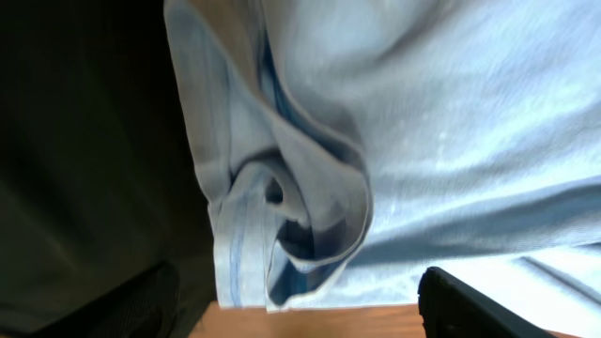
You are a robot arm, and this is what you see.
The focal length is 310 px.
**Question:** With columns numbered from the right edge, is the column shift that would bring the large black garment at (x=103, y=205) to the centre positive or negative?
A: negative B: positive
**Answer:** A

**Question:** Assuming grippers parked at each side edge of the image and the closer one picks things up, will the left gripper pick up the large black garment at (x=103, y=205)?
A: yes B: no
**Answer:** A

